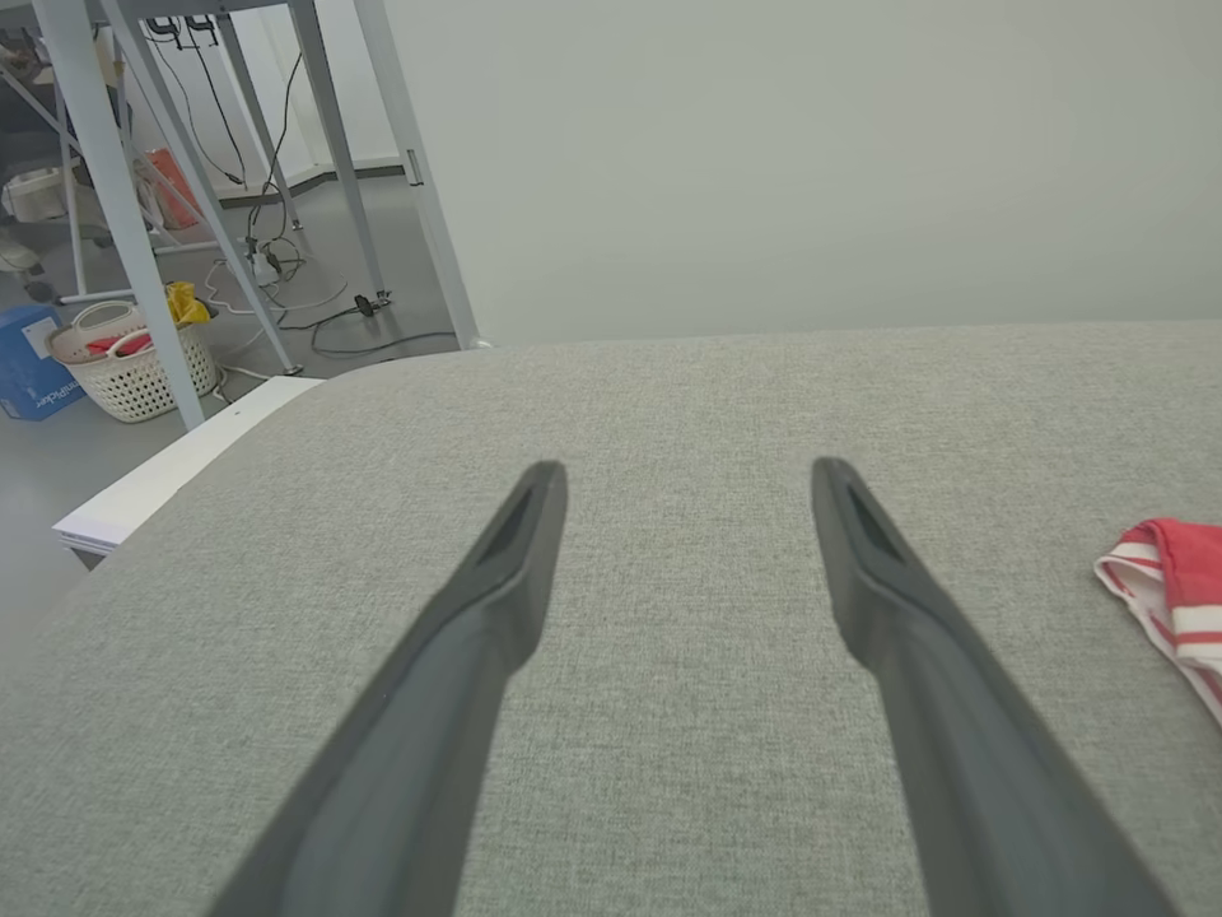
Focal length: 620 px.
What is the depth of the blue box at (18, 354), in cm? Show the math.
Actual size ≈ 23.4 cm
Opposite edges: (1, 312), (44, 418)
Size in pixels = √((44 − 1)² + (418 − 312)²) = 114 px
Distance from the camera = focal length × actual size / size in pixels = 620 × 23.4 / 114 = 127.3 cm
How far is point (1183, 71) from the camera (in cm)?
48.2
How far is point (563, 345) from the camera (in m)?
0.459
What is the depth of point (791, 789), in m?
0.179
